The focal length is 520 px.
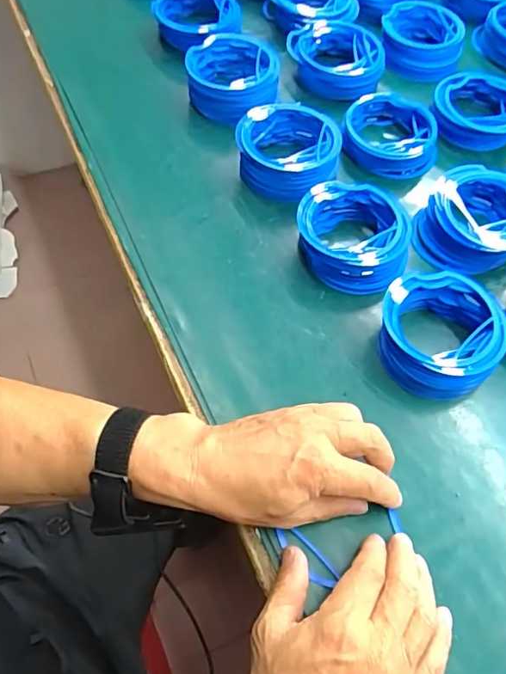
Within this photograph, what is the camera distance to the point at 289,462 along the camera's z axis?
0.317m

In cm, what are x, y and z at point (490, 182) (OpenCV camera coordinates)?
(23.4, -14.9, 51.3)

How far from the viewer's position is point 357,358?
43.7cm

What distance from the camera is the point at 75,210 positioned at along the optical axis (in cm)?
153.7

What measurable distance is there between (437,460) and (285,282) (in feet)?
0.670

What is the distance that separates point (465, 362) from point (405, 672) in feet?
0.735

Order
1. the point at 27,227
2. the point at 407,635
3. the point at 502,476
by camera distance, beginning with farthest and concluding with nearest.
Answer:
the point at 27,227, the point at 502,476, the point at 407,635

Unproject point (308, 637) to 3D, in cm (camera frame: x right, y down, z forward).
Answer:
(3.1, 16.9, 27.2)

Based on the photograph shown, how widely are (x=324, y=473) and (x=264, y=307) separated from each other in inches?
7.19

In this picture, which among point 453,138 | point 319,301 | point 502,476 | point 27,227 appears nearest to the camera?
point 502,476

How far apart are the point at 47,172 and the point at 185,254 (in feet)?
4.177

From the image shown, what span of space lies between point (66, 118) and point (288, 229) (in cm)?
27.2

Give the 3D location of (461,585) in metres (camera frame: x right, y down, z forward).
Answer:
(0.144, 0.172, 0.333)

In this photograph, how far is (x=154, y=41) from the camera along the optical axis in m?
0.674

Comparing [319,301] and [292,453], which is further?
[319,301]

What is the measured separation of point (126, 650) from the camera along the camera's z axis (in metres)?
0.499

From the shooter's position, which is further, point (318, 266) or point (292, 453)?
point (318, 266)

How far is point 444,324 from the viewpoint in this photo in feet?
1.467

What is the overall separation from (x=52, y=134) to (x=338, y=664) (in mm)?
1578

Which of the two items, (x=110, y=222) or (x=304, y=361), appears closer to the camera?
(x=304, y=361)

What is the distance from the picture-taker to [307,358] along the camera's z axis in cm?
43.2

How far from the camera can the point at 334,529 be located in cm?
35.8

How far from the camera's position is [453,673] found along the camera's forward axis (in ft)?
0.996
